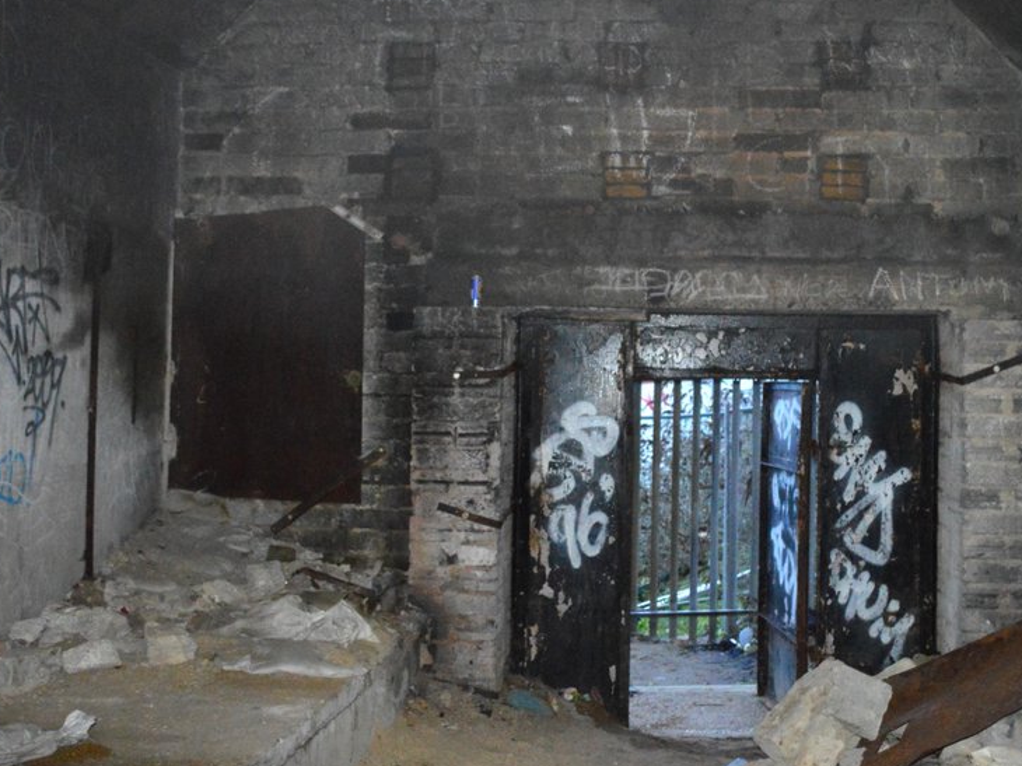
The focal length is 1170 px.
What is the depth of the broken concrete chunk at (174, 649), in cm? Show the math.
Opposite edges: (145, 649), (198, 649)
Real size ≈ 21.4 cm
Size in the image = 198 - 145 = 53 px
Depth = focal length * real size / size in the image = 1170 * 21.4 / 53 = 472.4 cm
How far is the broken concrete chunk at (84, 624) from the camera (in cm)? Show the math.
Opposite edges: (38, 637), (131, 630)
Real size ≈ 39.3 cm
Size in the image = sqrt((131 - 38)^2 + (637 - 630)^2) = 93 px
Depth = focal length * real size / size in the image = 1170 * 39.3 / 93 = 494.4 cm
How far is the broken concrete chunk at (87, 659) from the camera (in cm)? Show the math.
Opposite edges: (59, 661), (120, 652)
Real size ≈ 24.2 cm
Size in the image = sqrt((120 - 59)^2 + (661 - 652)^2) = 62 px
Depth = focal length * real size / size in the image = 1170 * 24.2 / 62 = 456.7 cm
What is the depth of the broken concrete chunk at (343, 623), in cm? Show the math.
Opposite edges: (308, 631), (375, 631)
Real size ≈ 30.5 cm
Size in the image = 375 - 308 = 67 px
Depth = focal length * real size / size in the image = 1170 * 30.5 / 67 = 532.6 cm
